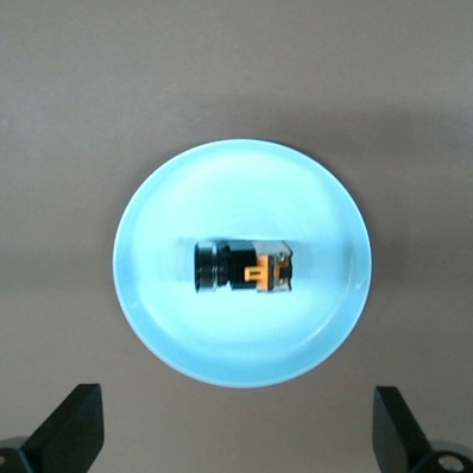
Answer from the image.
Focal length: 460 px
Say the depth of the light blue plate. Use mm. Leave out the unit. 326
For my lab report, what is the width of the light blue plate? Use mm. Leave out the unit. 184
